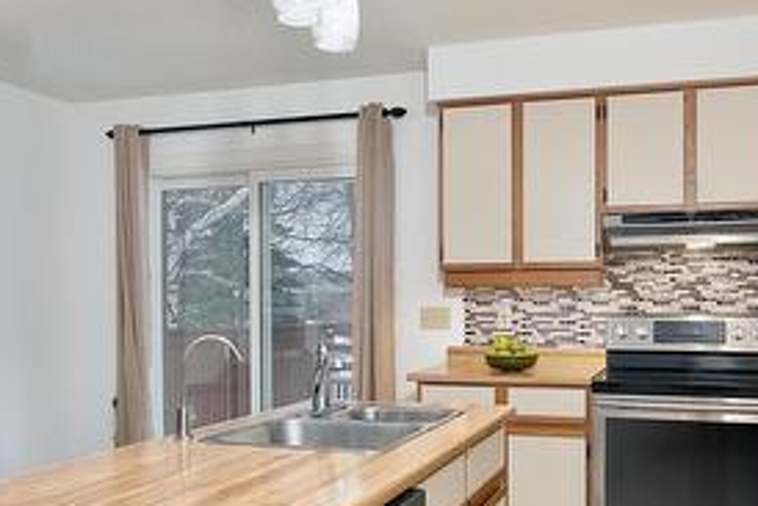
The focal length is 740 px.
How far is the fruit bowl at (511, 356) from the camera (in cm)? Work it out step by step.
Opposite edges: (484, 353), (539, 353)
True size ~ 26.1 cm
Size in pixels = 539 - 484 = 55 px
Depth = focal length * true size / size in pixels = 740 * 26.1 / 55 = 351.2 cm
